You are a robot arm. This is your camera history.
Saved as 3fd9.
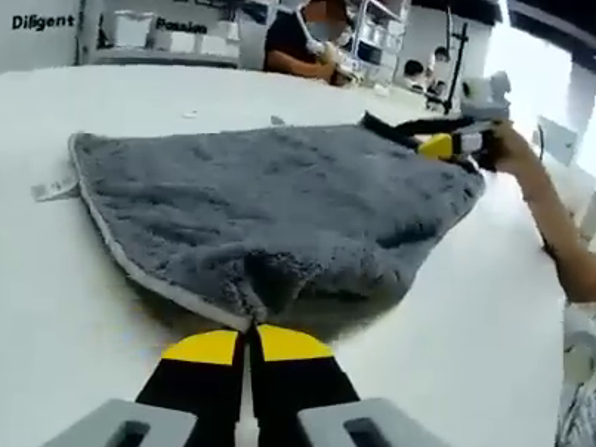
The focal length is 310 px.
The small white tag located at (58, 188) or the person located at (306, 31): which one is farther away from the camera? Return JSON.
{"estimate": "person"}
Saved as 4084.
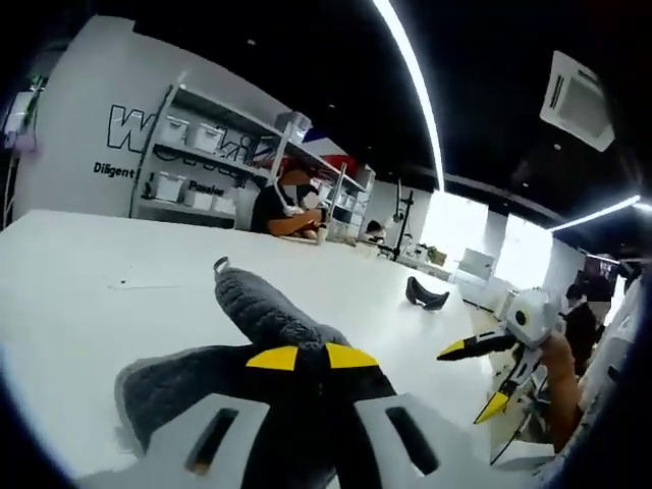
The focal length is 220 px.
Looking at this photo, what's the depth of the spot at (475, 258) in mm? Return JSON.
{"estimate_mm": 4763}
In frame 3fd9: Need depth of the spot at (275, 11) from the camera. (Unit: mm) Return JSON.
{"estimate_mm": 2288}
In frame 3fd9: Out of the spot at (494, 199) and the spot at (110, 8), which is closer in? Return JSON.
{"estimate": "spot at (494, 199)"}
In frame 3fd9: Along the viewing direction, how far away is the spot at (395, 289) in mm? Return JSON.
{"estimate_mm": 192}
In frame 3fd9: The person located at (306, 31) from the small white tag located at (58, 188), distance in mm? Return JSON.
{"estimate_mm": 1632}
